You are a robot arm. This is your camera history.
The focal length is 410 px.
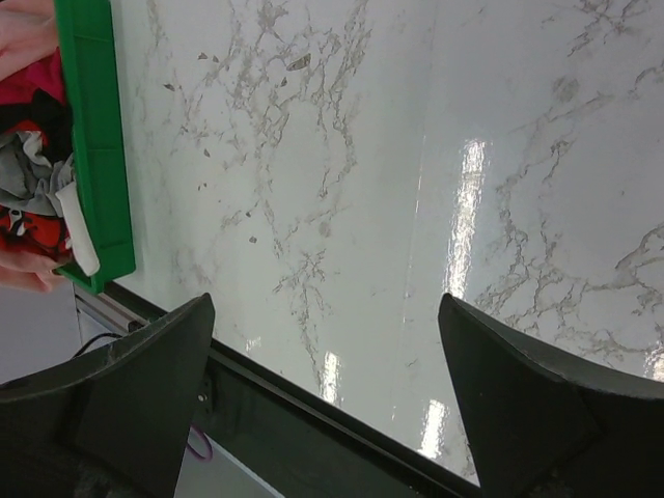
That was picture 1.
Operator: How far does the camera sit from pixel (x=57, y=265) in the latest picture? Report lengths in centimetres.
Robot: 54.7 centimetres
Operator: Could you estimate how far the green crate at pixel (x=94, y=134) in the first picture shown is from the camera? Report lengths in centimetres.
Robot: 47.6 centimetres
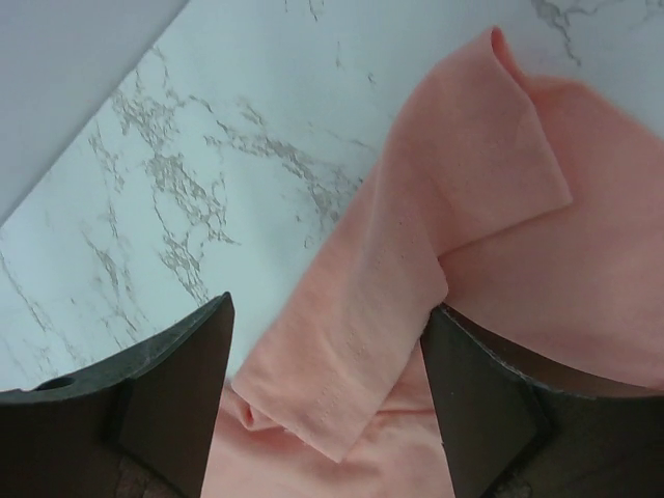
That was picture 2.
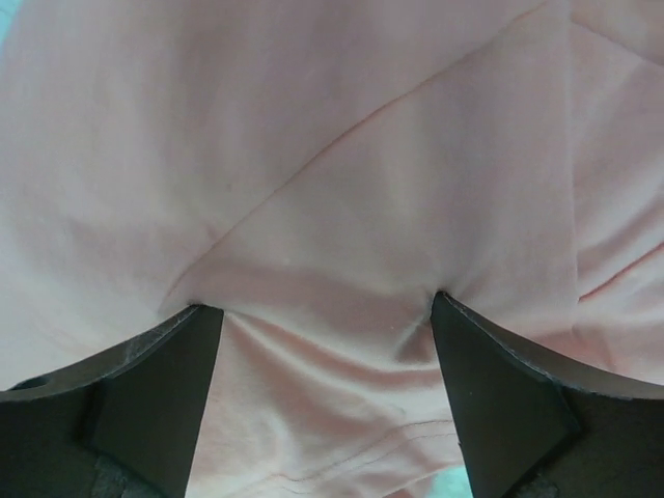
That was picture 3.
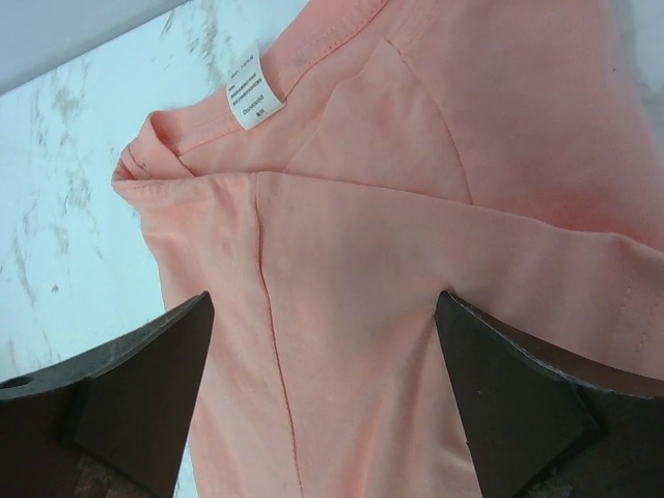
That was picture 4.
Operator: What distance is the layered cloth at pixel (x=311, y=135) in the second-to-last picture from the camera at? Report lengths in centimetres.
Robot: 11.7 centimetres
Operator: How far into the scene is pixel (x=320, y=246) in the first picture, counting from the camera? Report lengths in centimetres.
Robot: 34.9 centimetres
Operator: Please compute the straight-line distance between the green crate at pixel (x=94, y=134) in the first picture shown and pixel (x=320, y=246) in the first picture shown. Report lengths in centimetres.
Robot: 32.8 centimetres
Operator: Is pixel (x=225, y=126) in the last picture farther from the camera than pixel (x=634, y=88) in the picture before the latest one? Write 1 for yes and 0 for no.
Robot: 1
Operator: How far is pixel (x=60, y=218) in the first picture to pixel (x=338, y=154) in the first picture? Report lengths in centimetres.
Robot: 39.8 centimetres
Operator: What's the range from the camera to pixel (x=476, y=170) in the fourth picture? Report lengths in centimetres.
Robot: 13.7 centimetres
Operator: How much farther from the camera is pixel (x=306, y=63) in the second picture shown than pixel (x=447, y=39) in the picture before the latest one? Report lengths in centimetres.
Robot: 5.6 centimetres
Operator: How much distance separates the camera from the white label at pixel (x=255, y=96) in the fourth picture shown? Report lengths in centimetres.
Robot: 18.4 centimetres
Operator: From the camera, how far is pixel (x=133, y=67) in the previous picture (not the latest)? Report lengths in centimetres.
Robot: 11.0 centimetres
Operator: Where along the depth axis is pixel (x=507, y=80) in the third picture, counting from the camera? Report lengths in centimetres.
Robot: 11.0 centimetres
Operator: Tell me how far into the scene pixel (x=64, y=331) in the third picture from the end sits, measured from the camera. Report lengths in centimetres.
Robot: 33.7 centimetres
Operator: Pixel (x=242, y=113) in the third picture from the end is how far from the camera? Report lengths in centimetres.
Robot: 18.4 centimetres
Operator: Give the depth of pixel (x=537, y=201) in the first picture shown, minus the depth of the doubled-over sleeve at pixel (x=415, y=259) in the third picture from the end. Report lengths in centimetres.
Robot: 9.3 centimetres
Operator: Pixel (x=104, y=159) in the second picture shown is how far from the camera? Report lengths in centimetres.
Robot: 25.0 centimetres
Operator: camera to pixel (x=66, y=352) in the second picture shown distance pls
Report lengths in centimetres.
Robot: 34.3 centimetres
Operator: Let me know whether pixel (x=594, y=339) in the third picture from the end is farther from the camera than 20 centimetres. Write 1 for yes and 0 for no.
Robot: 0
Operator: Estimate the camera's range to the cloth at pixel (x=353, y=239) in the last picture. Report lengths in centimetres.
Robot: 16.1 centimetres
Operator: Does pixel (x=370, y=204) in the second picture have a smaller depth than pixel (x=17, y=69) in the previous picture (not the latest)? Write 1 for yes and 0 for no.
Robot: 0
